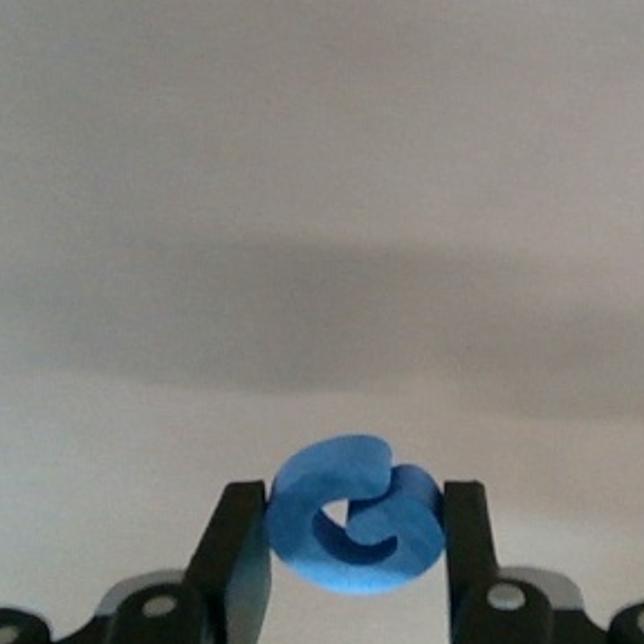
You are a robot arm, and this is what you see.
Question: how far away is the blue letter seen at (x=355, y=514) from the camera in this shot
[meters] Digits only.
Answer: 0.144

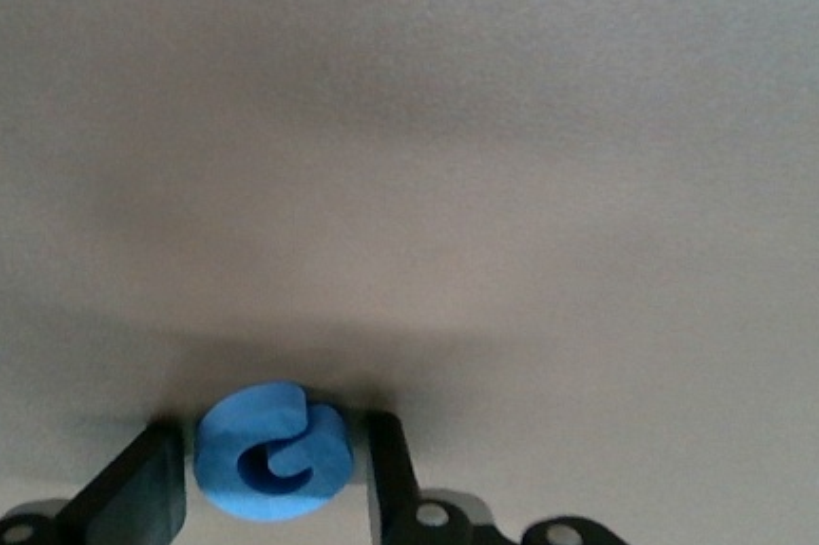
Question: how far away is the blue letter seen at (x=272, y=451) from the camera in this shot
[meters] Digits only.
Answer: 0.145

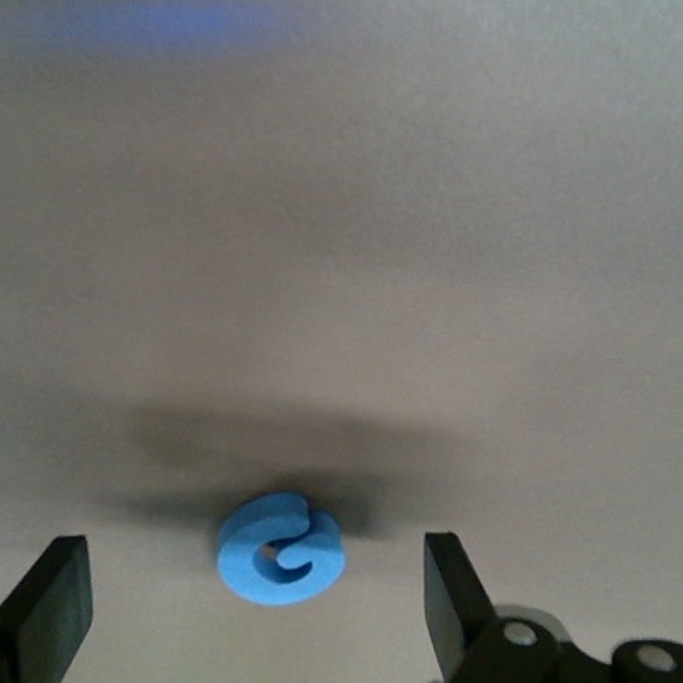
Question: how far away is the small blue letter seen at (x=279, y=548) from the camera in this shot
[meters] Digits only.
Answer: 0.167

